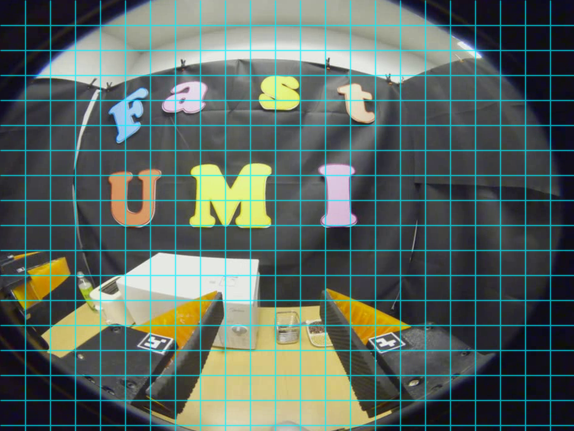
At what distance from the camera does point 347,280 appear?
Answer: 90.0 cm
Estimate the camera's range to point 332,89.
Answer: 82.7 cm
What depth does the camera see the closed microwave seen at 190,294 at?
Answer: 42.8 cm
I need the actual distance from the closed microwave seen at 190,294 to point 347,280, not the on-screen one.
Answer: 74.3 cm
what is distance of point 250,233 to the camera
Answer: 84.5 cm
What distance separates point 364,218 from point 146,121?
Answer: 120.9 cm
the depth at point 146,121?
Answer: 67.9 cm
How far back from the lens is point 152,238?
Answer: 74.7 cm
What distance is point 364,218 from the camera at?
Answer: 88.4 cm
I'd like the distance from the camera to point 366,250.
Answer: 89.5 cm
